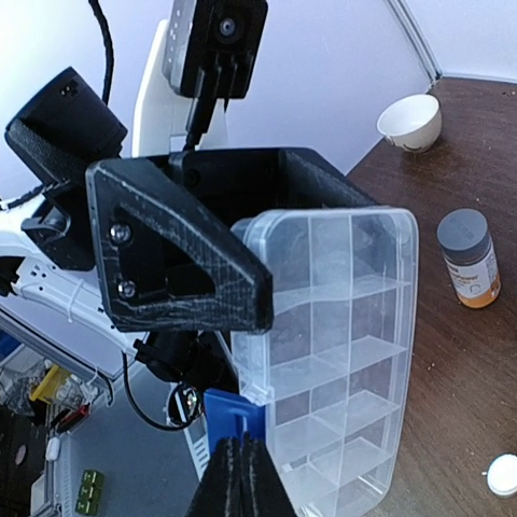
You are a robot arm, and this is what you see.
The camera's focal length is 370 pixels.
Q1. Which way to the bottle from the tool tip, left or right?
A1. right

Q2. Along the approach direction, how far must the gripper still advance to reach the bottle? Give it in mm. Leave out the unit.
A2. 206

